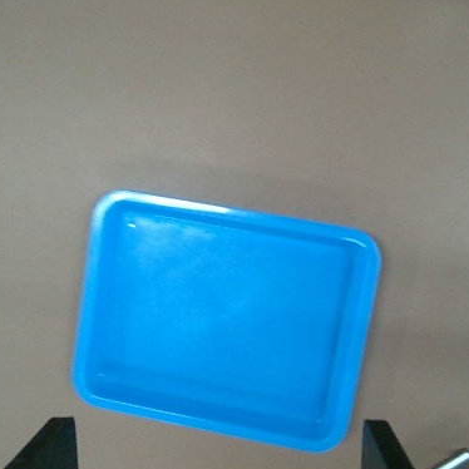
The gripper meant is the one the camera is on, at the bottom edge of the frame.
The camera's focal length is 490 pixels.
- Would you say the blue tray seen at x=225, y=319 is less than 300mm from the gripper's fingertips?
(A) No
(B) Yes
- (A) No
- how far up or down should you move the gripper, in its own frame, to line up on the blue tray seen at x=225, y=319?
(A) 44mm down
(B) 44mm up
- (A) 44mm down
